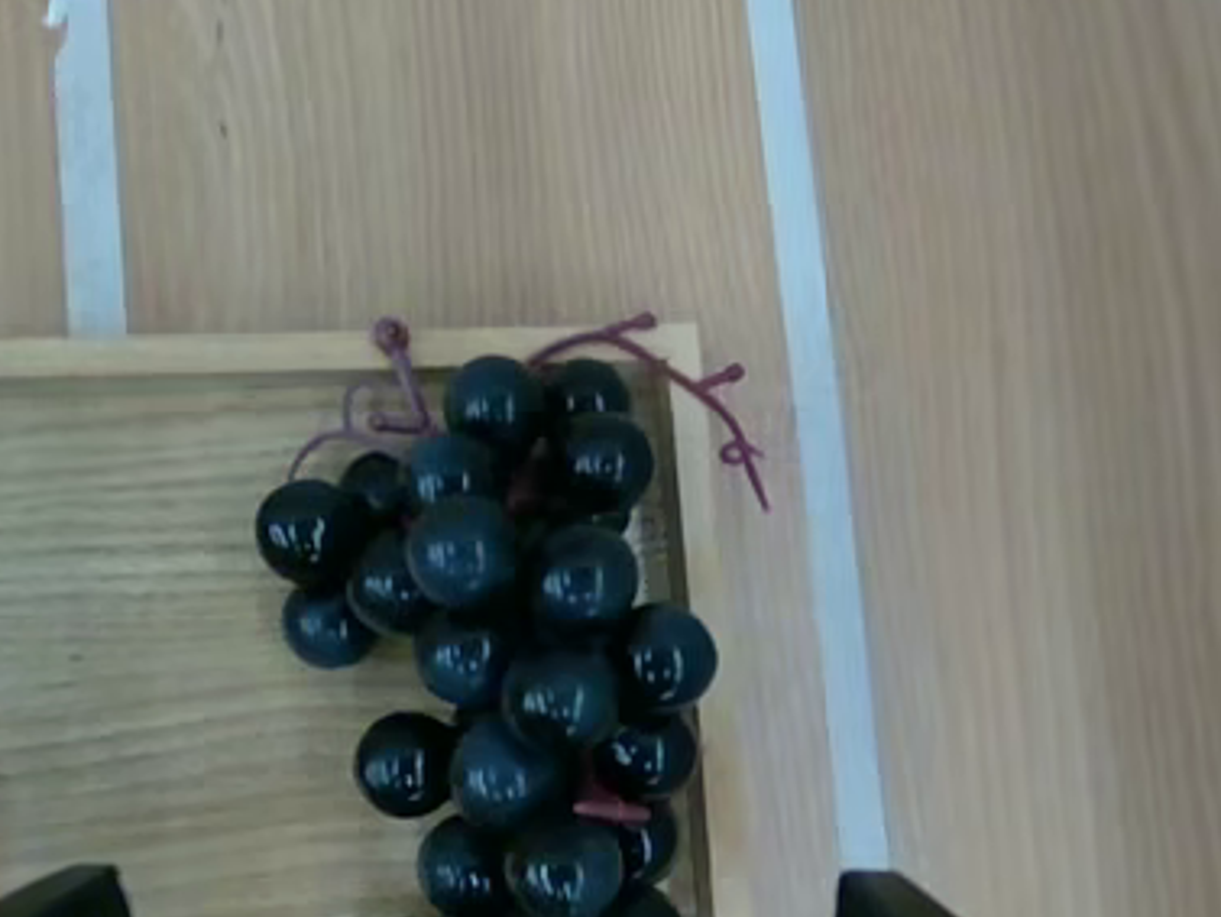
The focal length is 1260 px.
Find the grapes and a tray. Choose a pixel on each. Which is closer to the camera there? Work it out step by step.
Grapes: pixel (506, 730), depth ≈ 23.1 cm
Tray: pixel (72, 604), depth ≈ 26.5 cm
Comparison: 23.1 < 26.5
Closer to the camera: grapes
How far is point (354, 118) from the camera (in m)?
0.295
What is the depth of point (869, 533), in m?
0.311
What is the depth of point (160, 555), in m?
0.269
